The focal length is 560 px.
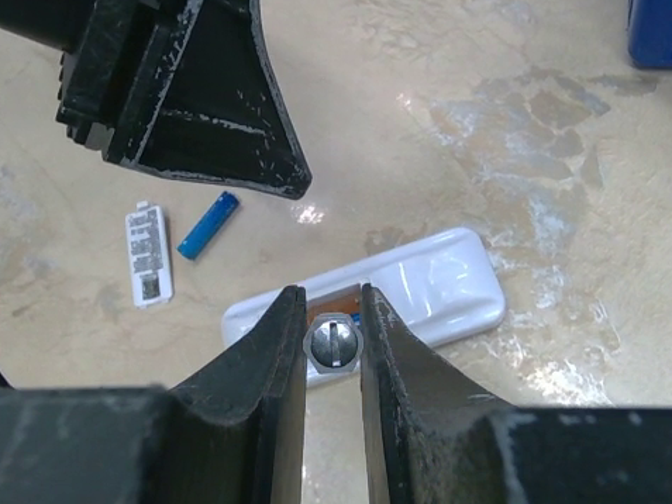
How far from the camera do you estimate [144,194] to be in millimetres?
333

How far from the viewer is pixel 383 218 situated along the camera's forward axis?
288 mm

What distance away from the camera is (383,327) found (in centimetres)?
11.1

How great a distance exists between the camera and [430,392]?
8.1 centimetres

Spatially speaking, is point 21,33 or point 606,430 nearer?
point 606,430

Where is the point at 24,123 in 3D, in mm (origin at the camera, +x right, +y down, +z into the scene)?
(-218, -90, 382)

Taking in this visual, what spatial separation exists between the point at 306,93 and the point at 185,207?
9.9 cm

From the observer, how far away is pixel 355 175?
0.30m

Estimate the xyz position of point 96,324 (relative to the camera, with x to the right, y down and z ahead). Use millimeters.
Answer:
(-133, 40, 309)

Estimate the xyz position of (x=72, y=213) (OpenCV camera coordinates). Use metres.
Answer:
(-0.163, -0.024, 0.342)

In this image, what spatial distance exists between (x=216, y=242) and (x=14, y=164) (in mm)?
172

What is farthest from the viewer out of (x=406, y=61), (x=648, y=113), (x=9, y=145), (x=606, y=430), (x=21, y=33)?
(x=9, y=145)

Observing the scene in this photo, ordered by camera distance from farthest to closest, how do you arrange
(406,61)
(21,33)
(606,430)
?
(406,61) → (21,33) → (606,430)

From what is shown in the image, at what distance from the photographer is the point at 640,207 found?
25.7cm

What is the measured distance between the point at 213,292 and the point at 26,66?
25.2 cm

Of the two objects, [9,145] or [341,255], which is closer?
[341,255]

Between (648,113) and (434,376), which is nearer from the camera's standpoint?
(434,376)

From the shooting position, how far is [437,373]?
0.09m

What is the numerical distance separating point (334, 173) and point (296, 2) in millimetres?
135

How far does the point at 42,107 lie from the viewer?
1.258 feet

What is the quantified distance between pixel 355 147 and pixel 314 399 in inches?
5.38

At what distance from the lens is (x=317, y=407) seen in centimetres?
26.2

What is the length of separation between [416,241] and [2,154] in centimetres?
29.8
